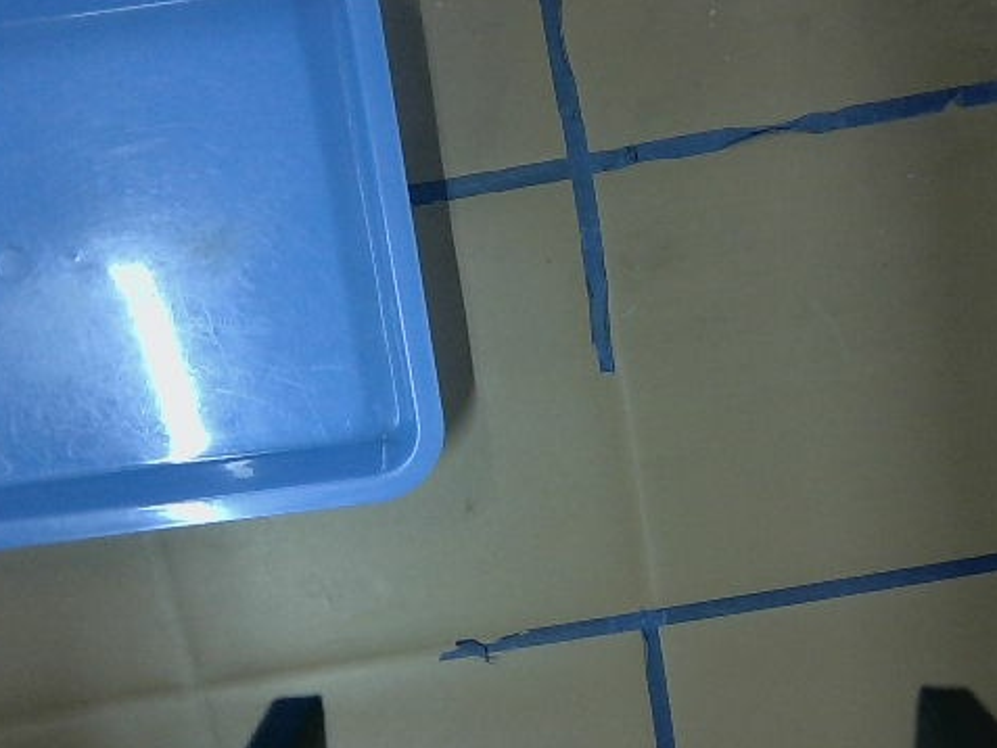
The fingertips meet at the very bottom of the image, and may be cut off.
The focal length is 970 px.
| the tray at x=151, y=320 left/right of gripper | left |
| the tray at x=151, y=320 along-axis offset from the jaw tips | 31.8 cm |
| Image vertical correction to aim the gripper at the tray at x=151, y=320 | up |
